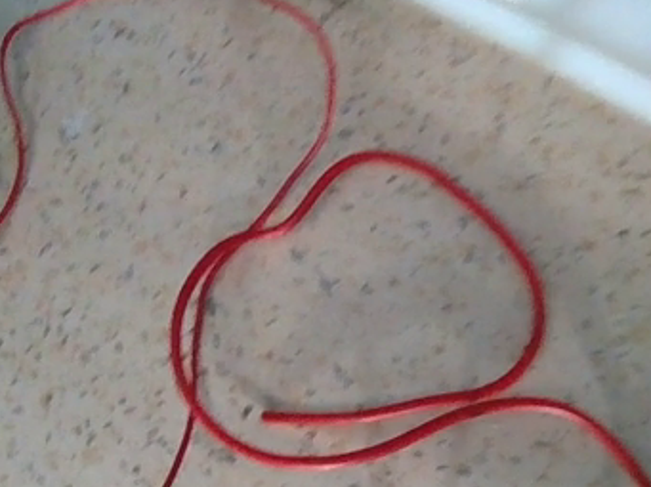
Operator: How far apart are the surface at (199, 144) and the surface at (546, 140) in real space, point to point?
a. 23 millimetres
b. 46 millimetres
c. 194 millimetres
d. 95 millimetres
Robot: d
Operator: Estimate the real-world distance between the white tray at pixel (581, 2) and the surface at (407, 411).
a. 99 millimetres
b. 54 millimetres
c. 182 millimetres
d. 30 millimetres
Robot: a
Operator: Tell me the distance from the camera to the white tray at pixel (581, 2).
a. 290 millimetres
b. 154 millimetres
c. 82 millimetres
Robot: b
